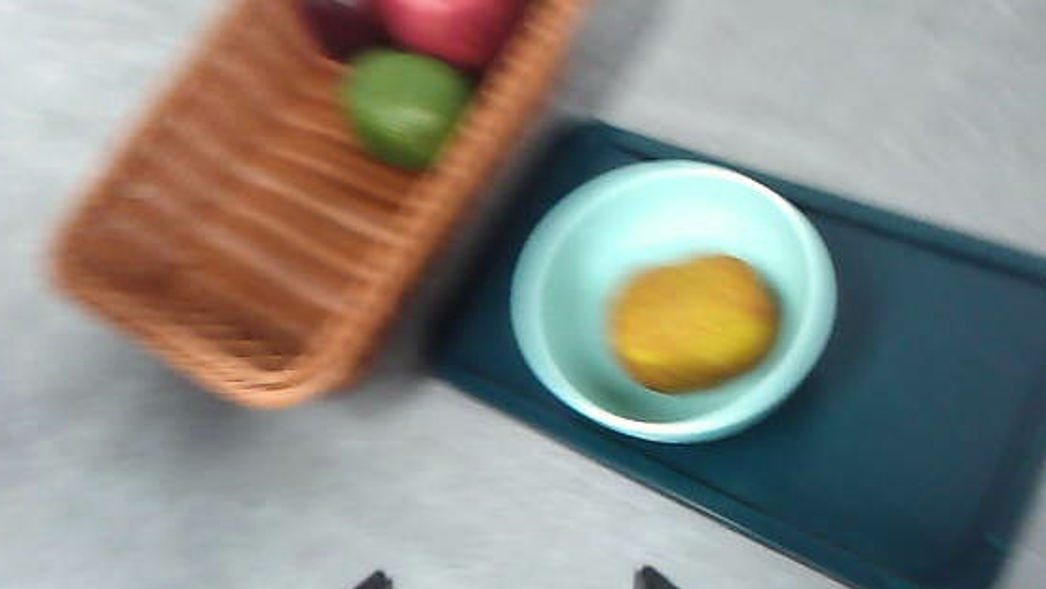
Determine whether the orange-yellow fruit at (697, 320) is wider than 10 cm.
nope
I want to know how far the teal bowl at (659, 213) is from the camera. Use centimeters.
38.0 cm
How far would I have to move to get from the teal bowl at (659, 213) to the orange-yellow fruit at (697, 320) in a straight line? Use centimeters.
6.2 cm
